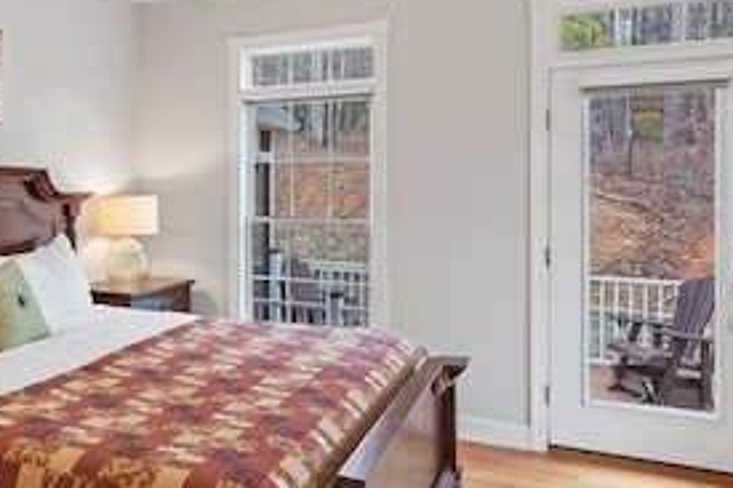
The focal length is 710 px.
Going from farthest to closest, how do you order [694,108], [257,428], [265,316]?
1. [265,316]
2. [694,108]
3. [257,428]

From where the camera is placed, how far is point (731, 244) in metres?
3.98

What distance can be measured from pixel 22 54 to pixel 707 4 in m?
3.51

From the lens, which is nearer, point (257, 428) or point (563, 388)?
point (257, 428)

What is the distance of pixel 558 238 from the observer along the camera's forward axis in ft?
13.6

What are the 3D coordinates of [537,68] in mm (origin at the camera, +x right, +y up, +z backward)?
(846, 946, -4079)

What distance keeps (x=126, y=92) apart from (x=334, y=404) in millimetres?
3195

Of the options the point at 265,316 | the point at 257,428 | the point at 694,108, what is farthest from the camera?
the point at 265,316

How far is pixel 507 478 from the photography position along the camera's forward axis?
149 inches

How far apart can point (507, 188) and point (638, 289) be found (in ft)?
2.65

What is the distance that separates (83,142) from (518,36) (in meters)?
2.58

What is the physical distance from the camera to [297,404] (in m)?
2.17

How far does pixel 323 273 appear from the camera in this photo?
4.61 meters

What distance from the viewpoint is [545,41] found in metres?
4.08

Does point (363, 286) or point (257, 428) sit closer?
point (257, 428)

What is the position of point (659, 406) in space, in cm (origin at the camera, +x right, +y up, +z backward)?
(140, -81, -412)

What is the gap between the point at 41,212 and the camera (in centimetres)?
363

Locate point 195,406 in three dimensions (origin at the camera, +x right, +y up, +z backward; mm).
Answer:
(-513, -479, -2066)

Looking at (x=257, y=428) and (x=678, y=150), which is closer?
(x=257, y=428)

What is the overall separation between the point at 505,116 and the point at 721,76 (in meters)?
0.96

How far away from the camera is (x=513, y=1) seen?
4.11 meters

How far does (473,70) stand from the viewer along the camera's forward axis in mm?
4184

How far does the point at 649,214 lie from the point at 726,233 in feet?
1.08
